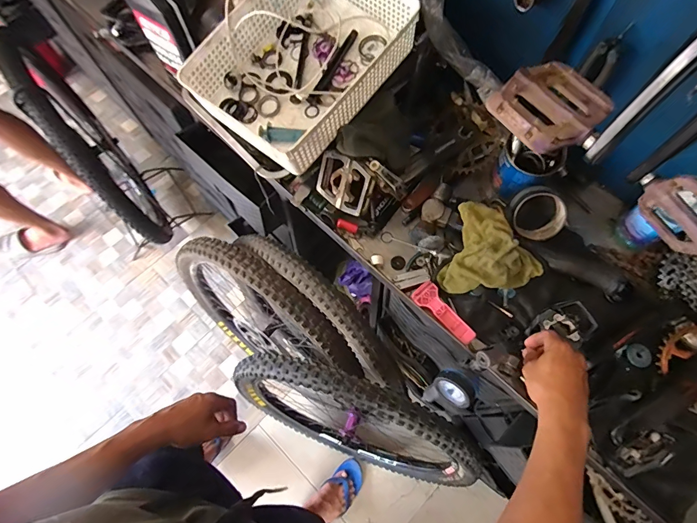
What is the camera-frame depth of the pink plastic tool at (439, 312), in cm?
61.7
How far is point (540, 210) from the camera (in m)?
0.622
